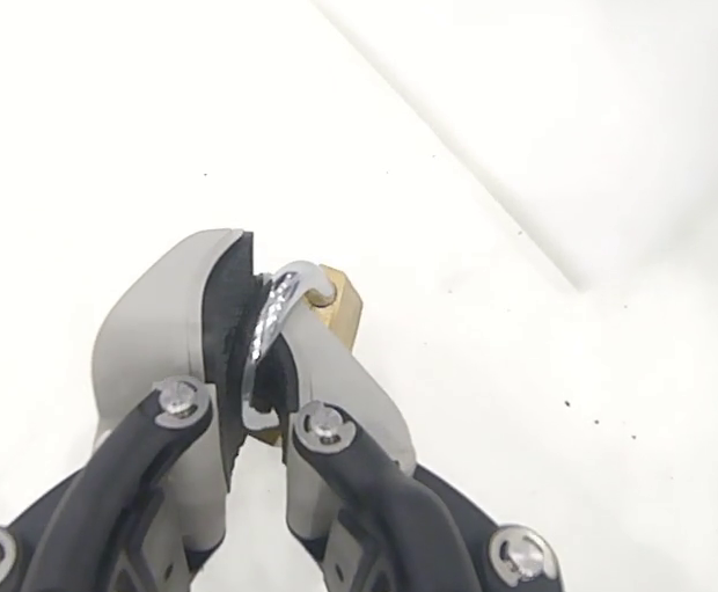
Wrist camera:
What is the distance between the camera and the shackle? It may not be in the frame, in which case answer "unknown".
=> 106 millimeters
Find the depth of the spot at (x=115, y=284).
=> 160 millimeters
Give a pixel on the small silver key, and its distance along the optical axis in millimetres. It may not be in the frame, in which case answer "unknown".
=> unknown
